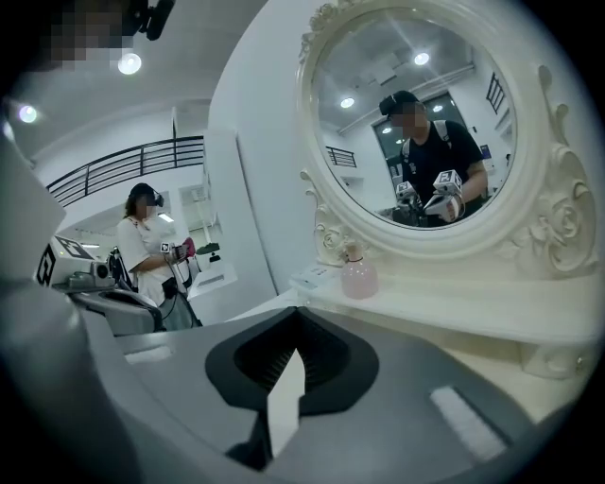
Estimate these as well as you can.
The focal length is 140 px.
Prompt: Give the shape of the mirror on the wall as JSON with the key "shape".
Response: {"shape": "round"}

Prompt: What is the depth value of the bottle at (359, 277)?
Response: 259 mm

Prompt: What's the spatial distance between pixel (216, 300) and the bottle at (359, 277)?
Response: 967 mm

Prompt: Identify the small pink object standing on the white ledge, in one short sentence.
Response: It is a small pink bottle.

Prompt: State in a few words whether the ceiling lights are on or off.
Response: Switched on

